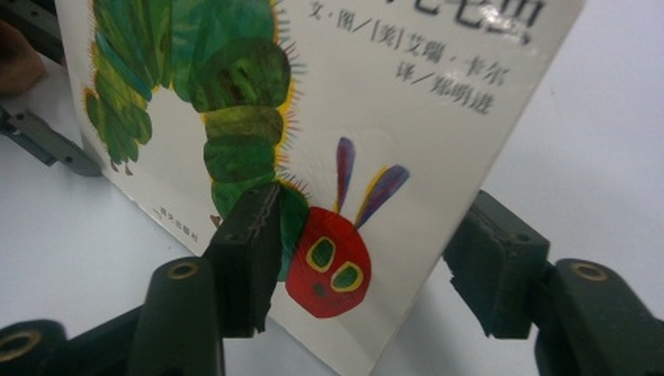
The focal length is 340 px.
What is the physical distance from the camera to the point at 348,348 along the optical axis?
3.70 inches

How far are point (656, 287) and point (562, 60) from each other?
0.116 m

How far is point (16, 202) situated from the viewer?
18.8 cm

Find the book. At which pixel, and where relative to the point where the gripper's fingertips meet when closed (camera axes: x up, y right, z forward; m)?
(407, 118), offset (0.020, 0.006, -0.045)

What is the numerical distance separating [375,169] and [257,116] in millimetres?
36

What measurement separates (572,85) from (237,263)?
0.183 meters

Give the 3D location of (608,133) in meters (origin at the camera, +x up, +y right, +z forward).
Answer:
(0.024, 0.125, 0.152)

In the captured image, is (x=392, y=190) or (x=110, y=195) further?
(x=110, y=195)

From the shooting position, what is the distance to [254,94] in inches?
3.46

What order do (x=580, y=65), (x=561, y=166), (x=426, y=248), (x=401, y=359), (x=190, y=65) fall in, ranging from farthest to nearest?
(x=580, y=65)
(x=561, y=166)
(x=401, y=359)
(x=190, y=65)
(x=426, y=248)

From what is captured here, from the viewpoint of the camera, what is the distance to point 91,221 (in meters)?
0.174

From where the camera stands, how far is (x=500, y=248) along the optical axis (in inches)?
2.67

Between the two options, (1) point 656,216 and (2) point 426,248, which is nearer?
(2) point 426,248

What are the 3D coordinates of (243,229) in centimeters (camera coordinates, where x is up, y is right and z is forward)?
(-0.9, -1.9, 7.4)

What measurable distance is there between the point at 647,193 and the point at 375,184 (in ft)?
0.437

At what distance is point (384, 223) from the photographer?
0.078 meters

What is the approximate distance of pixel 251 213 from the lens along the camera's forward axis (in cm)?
8.1

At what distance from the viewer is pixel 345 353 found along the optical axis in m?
0.096
